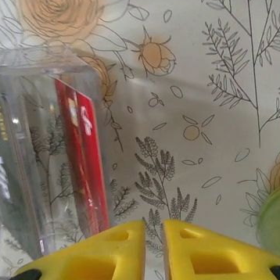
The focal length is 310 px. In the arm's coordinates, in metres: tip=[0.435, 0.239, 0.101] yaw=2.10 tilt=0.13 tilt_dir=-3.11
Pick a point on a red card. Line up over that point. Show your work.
Red card: pixel (82, 157)
Going straight down, the gripper lands at: (143, 132)
Gap right in the picture ≈ -0.032 m
Gap up in the picture ≈ -0.005 m
Picture right, in the arm's axes = (cos(yaw), sin(yaw)) = (cos(2.10), sin(2.10)) = (-0.505, 0.863)
Picture up, in the arm's axes = (-sin(yaw), cos(yaw)) = (-0.863, -0.505)
Move = gap right * picture right + gap up * picture up = -0.032 * (-0.505, 0.863) + (-0.005) * (-0.863, -0.505) = (0.020, -0.025) m
New position = tip + move = (0.435, 0.239) + (0.020, -0.025) = (0.455, 0.214) m
Distance to move = sqrt(0.020^2 + (-0.025)^2) = 0.032 m
Lined up to begin with (within 0.02 m)? 0.032 >= 0.02, so no
